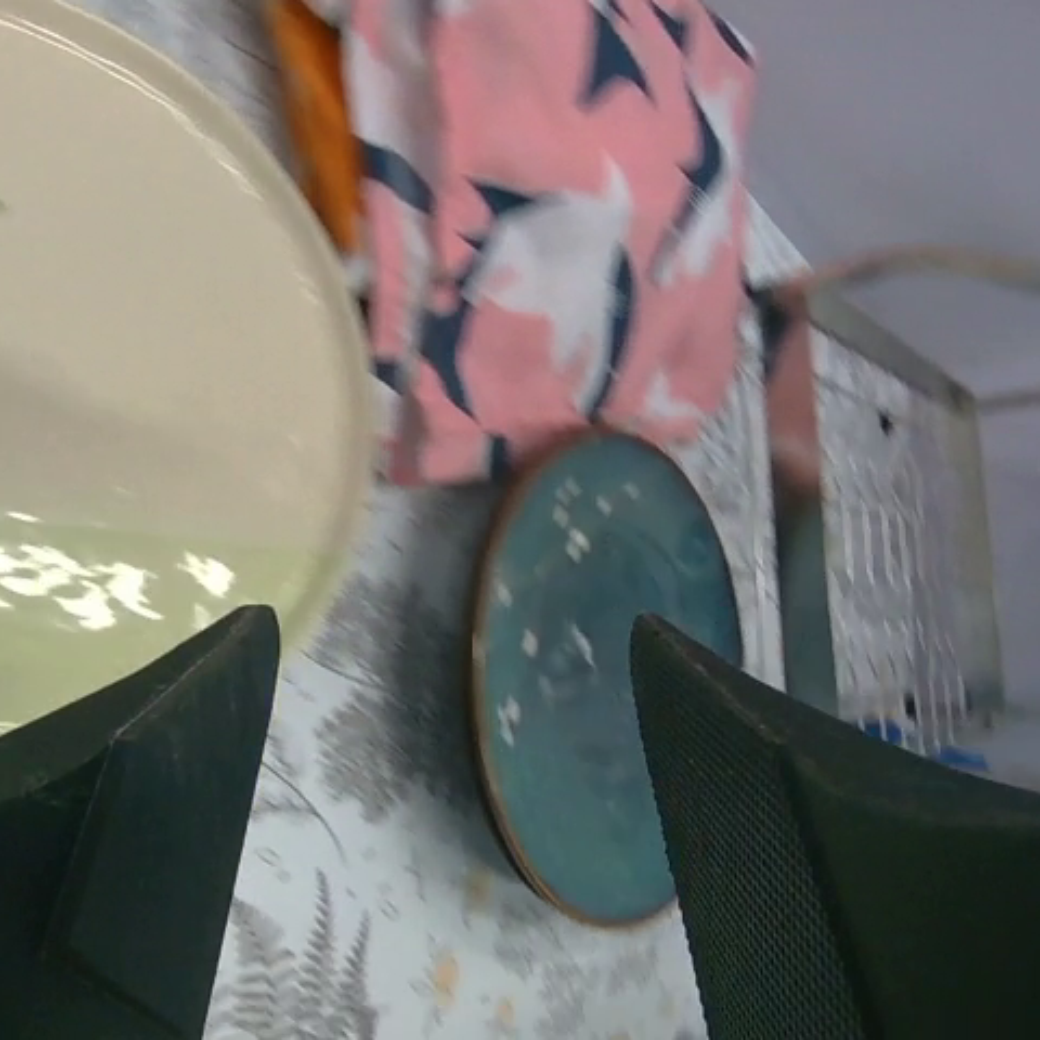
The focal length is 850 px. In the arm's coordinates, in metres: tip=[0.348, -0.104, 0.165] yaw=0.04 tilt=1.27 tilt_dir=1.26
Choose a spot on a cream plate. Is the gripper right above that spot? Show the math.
Cream plate: pixel (74, 406)
Going straight down, the gripper lands at: (103, 666)
Gap right in the picture ≈ -0.016 m
Gap up in the picture ≈ 0.074 m
Picture right, in the arm's axes = (cos(yaw), sin(yaw)) = (cos(0.04), sin(0.04)) = (0.999, 0.040)
Picture up, in the arm's axes = (-sin(yaw), cos(yaw)) = (-0.040, 0.999)
Move = gap right × picture right + gap up × picture up = -0.016 × (0.999, 0.040) + 0.074 × (-0.040, 0.999) = (-0.019, 0.073) m
New position = tip + move = (0.348, -0.104) + (-0.019, 0.073) = (0.329, -0.031) m
Length of the move = √((-0.019)² + 0.073²) = 0.075 m
Lined up (within 0.02 m)? 0.075 ≥ 0.02, so no
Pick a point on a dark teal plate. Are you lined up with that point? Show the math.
Dark teal plate: pixel (605, 540)
Going straight down, the gripper lands at: (103, 666)
Gap right in the picture ≈ 0.224 m
Gap up in the picture ≈ 0.071 m
Picture right, in the arm's axes = (cos(yaw), sin(yaw)) = (cos(0.04), sin(0.04)) = (0.999, 0.040)
Picture up, in the arm's axes = (-sin(yaw), cos(yaw)) = (-0.040, 0.999)
Move = gap right × picture right + gap up × picture up = 0.224 × (0.999, 0.040) + 0.071 × (-0.040, 0.999) = (0.221, 0.080) m
New position = tip + move = (0.348, -0.104) + (0.221, 0.080) = (0.569, -0.024) m
Length of the move = √(0.221² + 0.080²) = 0.235 m
Lined up (within 0.02 m)? 0.235 ≥ 0.02, so no
